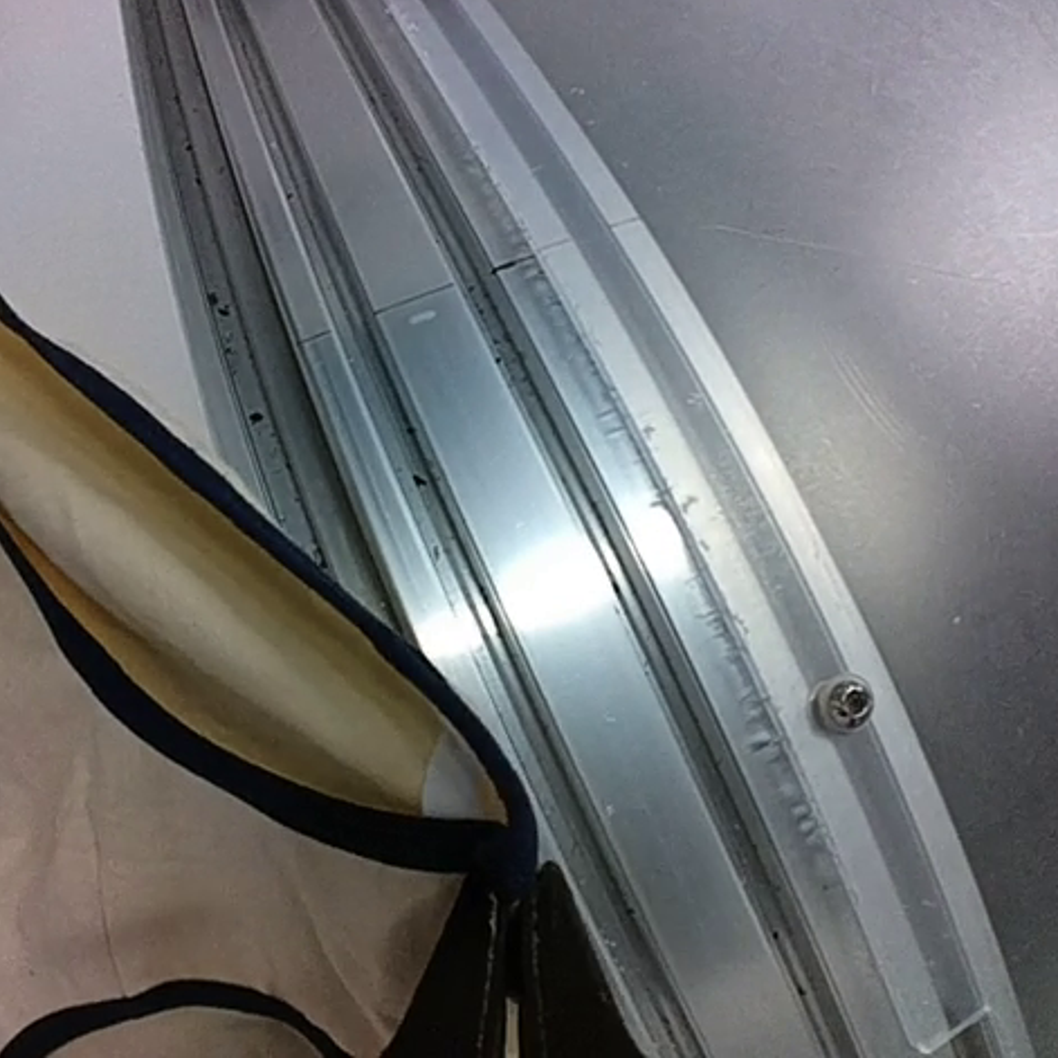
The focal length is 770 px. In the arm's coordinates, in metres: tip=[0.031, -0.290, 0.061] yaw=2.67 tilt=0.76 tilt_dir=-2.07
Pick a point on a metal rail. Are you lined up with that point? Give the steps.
Metal rail: at (652, 879)
Going straight down, the gripper lands at: (511, 900)
Gap right in the image ~ 0.029 m
Gap up in the image ~ -0.006 m (measured in the arm's xy plane; from this camera angle, the point appears above the landing spot)
Image right, in the arm's axes = (cos(yaw), sin(yaw)) = (cos(2.67), sin(2.67)) = (-0.891, 0.454)
Image up, in the arm's axes = (-sin(yaw), cos(yaw)) = (-0.454, -0.891)
Move = gap right * image right + gap up * image up = 0.029 * (-0.891, 0.454) + (-0.006) * (-0.454, -0.891) = (-0.023, 0.019) m
New position = tip + move = (0.031, -0.290) + (-0.023, 0.019) = (0.008, -0.271) m
Length of the move = sqrt((-0.023)**2 + 0.019**2) = 0.030 m
Lined up (within 0.02 m)? 0.030 >= 0.02, so no
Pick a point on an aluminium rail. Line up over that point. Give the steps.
Aluminium rail: at (560, 562)
Going straight down, the gripper lands at: (511, 900)
Gap right in the image ~ 0.011 m
Gap up in the image ~ 0.058 m
Image right, in the arm's axes = (cos(yaw), sin(yaw)) = (cos(2.67), sin(2.67)) = (-0.891, 0.454)
Image up, in the arm's axes = (-sin(yaw), cos(yaw)) = (-0.454, -0.891)
Move = gap right * image right + gap up * image up = 0.011 * (-0.891, 0.454) + 0.058 * (-0.454, -0.891) = (-0.036, -0.047) m
New position = tip + move = (0.031, -0.290) + (-0.036, -0.047) = (-0.005, -0.337) m
Length of the move = sqrt((-0.036)**2 + (-0.047)**2) = 0.059 m
Lined up already (within 0.02 m)? 0.059 >= 0.02, so no
